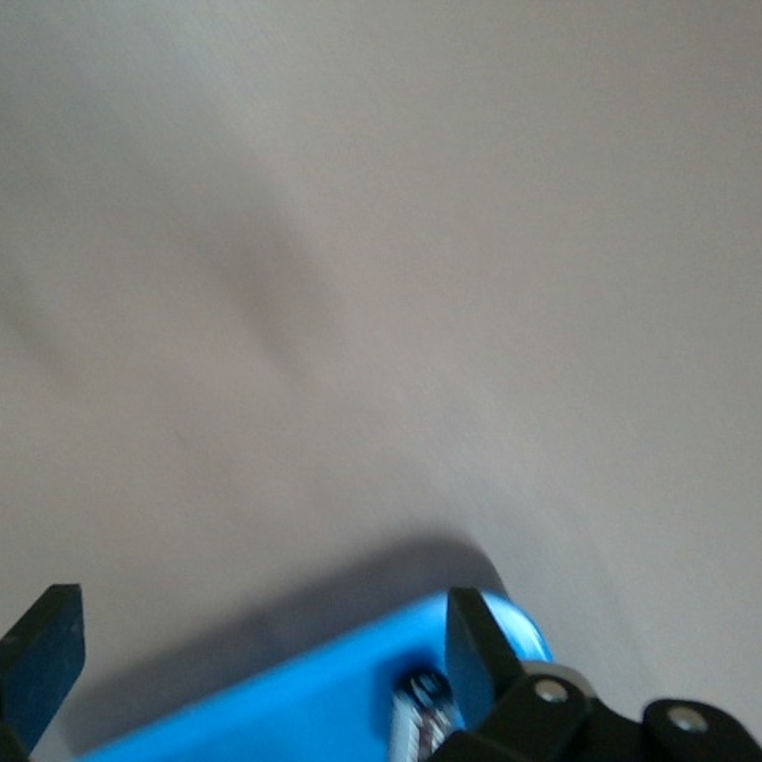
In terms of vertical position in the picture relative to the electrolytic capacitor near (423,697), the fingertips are further up.
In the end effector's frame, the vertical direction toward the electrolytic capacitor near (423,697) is down.
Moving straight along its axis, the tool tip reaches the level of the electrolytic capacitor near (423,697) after 0.099 metres.
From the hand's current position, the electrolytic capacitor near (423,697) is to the right.
